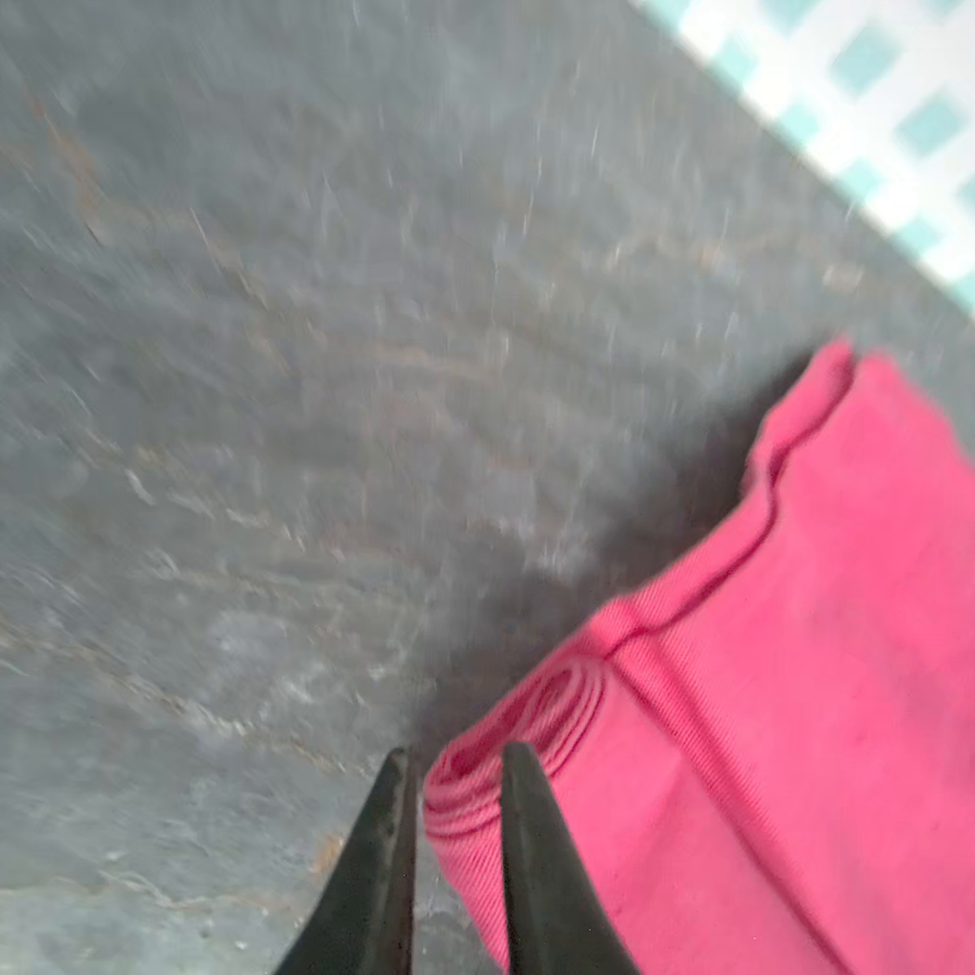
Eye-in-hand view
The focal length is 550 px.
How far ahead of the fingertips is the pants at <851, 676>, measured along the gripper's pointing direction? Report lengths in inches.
Looks like 4.4in.
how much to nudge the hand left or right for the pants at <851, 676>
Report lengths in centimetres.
It's 17.1cm to the right.
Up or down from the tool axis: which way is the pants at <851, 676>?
The gripper should go down.
